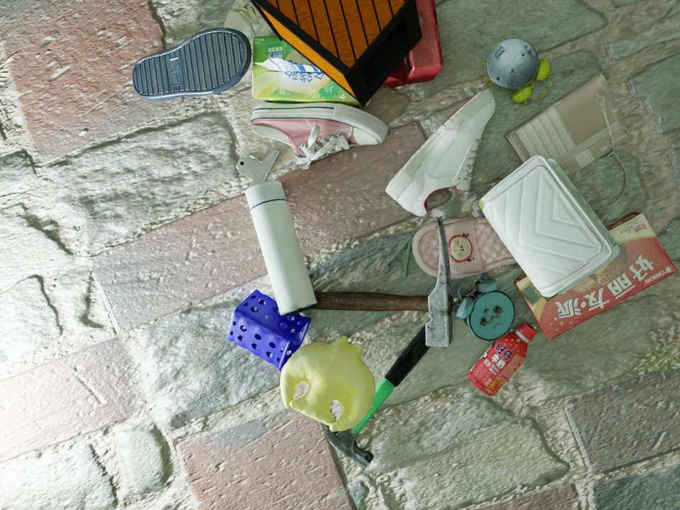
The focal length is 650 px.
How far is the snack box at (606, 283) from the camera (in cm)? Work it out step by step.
Edges: (530, 311), (658, 238)
Actual size across the line of sight ≈ 24.6 cm
Size in pixels = √((658 - 530)² + (311 - 238)²) = 147 px
Depth = focal length × actual size / size in pixels = 650 × 24.6 / 147 = 108.8 cm
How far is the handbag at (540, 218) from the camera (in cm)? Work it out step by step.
Edges: (509, 173), (585, 278)
Actual size across the line of sight ≈ 20.4 cm
Size in pixels = √((585 - 509)² + (278 - 173)²) = 130 px
Depth = focal length × actual size / size in pixels = 650 × 20.4 / 130 = 102.0 cm
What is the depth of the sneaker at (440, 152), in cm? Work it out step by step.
Edges: (495, 102), (398, 204)
Actual size across the line of sight ≈ 23.5 cm
Size in pixels = √((495 - 398)² + (204 - 102)²) = 141 px
Depth = focal length × actual size / size in pixels = 650 × 23.5 / 141 = 108.3 cm
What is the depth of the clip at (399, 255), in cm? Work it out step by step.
Edges: (411, 235), (403, 277)
Actual size across the line of sight ≈ 7.5 cm
Size in pixels = √((411 - 403)² + (277 - 235)²) = 43 px
Depth = focal length × actual size / size in pixels = 650 × 7.5 / 43 = 113.4 cm
